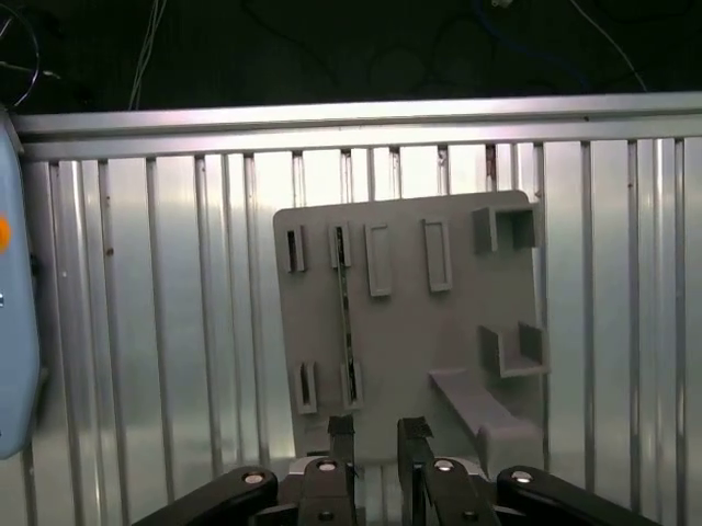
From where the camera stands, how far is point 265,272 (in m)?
0.36

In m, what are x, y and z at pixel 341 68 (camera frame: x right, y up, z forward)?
(-0.024, 0.538, 1.160)

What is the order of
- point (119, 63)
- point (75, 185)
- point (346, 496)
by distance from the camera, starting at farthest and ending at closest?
point (119, 63) → point (75, 185) → point (346, 496)

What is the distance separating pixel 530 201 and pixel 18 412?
43.0 centimetres

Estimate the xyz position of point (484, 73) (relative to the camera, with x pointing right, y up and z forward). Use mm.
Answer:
(364, 530, 1175)

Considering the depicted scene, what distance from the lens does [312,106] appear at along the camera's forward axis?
1.153ft

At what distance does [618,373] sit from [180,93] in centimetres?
118.4

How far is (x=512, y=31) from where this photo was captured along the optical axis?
46.10 inches

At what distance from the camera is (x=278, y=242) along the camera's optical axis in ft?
1.14

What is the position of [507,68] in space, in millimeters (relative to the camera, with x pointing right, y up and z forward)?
(428, 547, 1176)

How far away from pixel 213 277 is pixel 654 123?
0.39m

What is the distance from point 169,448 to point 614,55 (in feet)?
4.65

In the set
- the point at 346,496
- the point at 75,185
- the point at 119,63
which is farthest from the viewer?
the point at 119,63

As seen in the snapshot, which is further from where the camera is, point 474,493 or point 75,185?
point 75,185

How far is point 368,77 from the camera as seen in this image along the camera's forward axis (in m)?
1.16

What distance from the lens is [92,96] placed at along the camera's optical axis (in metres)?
1.15

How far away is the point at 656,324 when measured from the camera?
0.36m

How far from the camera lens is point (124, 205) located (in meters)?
0.35

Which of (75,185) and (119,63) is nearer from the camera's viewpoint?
(75,185)

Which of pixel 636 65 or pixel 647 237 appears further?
pixel 636 65

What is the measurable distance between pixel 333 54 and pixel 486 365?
105.1cm

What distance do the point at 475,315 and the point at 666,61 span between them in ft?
4.26

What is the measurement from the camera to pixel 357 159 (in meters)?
0.35
